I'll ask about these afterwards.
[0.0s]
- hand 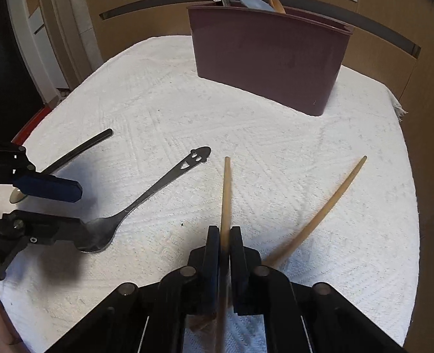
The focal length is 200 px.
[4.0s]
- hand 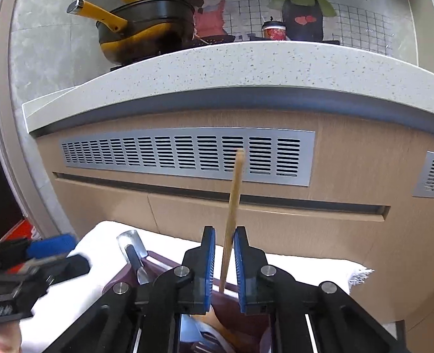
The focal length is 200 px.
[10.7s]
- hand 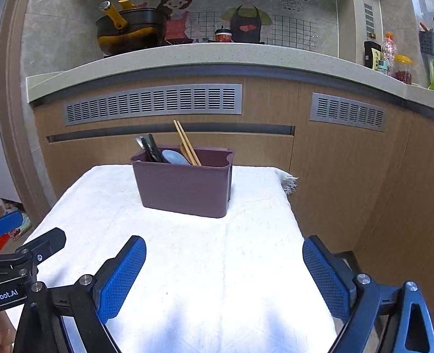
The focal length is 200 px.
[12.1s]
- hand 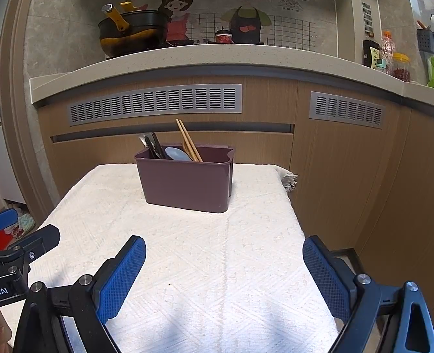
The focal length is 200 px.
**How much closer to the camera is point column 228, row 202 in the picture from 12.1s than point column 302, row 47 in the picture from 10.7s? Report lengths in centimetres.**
43.3 centimeters.

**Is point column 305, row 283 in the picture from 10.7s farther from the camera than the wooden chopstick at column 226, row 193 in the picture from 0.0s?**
Yes.

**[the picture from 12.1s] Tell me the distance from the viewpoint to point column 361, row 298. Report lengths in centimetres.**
About 5.0 centimeters.

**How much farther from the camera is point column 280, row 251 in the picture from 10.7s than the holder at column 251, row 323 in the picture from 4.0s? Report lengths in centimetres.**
10.9 centimeters.

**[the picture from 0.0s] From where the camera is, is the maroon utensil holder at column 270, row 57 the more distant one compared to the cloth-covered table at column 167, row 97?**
No.

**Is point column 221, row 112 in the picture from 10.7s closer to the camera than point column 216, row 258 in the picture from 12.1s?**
No.

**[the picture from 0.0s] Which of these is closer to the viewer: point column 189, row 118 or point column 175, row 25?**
Point column 189, row 118.

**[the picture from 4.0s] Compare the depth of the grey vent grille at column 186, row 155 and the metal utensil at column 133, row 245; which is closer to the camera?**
The metal utensil.

